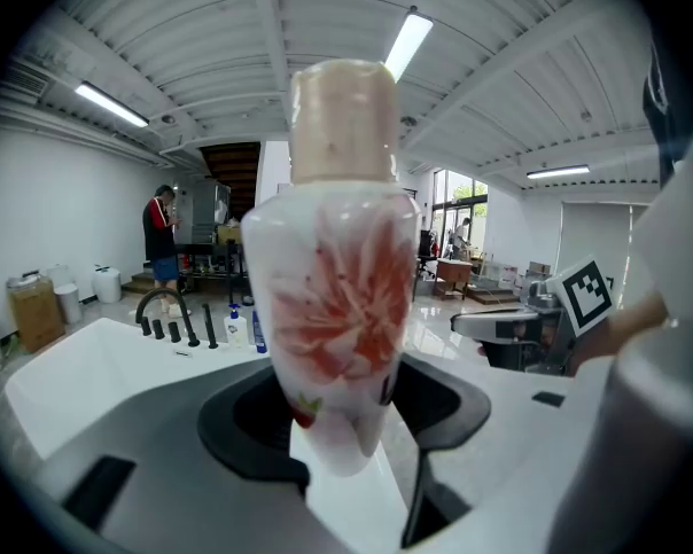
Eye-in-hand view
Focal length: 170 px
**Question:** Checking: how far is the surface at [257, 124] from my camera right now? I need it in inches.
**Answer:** Seen from the camera, the surface at [257, 124] lies at a depth of 80 inches.

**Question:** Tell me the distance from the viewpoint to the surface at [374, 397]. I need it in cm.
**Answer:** The surface at [374, 397] sits 7 centimeters from the camera.

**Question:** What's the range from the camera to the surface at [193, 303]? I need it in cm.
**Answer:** In camera coordinates, the surface at [193, 303] has a depth of 205 centimeters.

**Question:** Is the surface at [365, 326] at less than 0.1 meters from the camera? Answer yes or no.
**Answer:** Yes.

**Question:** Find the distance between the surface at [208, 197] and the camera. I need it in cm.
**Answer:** The surface at [208, 197] lies at roughly 243 centimeters from the camera.

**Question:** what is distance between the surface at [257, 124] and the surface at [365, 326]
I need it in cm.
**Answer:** Measured in 3D, the distance from the surface at [257, 124] to the surface at [365, 326] is 346 centimeters.

